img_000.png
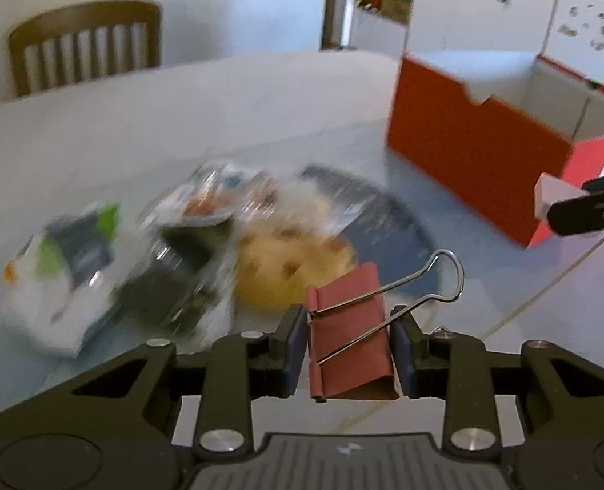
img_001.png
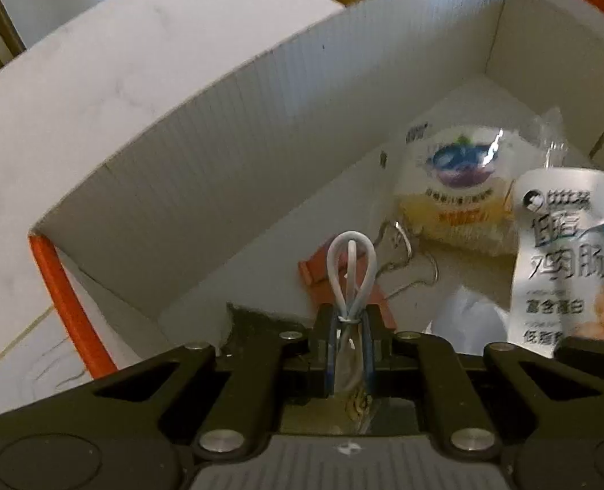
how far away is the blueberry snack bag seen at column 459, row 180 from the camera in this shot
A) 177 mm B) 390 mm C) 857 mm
A
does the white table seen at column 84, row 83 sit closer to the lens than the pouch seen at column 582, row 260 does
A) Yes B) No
B
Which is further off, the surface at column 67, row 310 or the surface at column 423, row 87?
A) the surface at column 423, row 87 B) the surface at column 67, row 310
A
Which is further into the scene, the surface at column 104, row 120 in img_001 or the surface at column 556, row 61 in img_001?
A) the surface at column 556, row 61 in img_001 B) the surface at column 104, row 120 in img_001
B
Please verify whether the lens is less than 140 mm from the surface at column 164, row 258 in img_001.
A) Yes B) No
B
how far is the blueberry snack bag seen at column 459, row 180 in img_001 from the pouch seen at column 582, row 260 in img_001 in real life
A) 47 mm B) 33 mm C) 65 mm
C
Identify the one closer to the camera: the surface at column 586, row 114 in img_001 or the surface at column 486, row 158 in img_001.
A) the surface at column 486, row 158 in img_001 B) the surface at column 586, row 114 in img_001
A
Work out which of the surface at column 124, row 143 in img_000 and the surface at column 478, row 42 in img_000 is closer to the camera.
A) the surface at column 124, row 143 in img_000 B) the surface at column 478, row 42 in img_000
A
